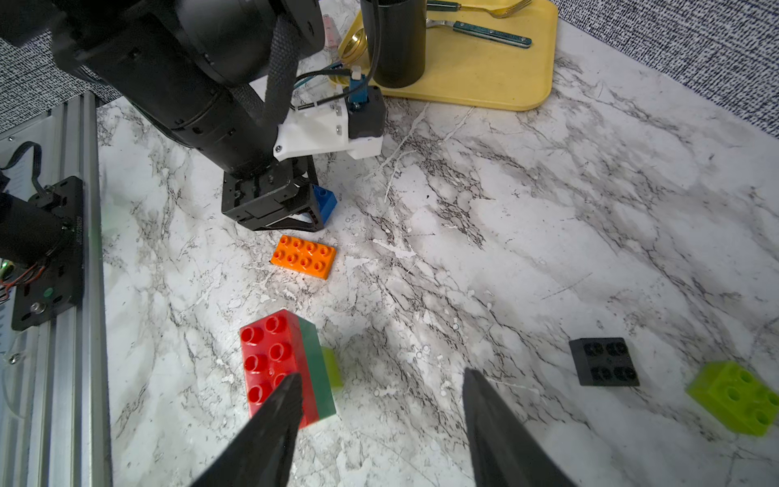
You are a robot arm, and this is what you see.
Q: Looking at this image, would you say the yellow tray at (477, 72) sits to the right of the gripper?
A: yes
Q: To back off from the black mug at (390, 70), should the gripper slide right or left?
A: left
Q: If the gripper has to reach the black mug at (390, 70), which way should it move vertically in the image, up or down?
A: up
